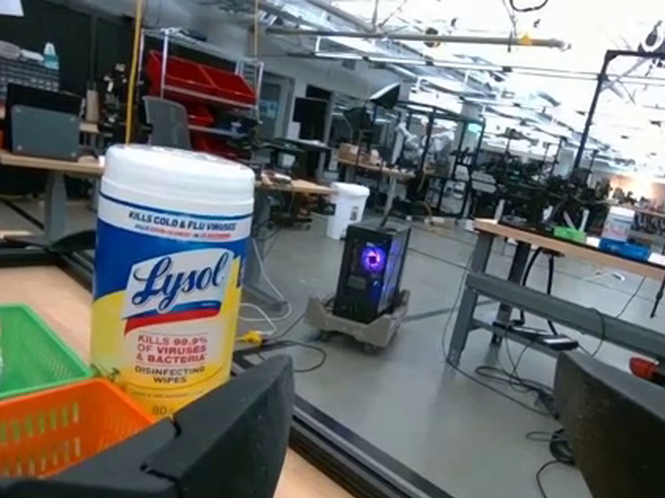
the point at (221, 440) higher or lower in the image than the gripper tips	lower
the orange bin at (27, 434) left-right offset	22.8 centimetres to the left
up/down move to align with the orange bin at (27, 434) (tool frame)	14.3 centimetres down
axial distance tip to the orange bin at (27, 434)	16.7 centimetres
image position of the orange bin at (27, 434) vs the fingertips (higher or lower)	lower
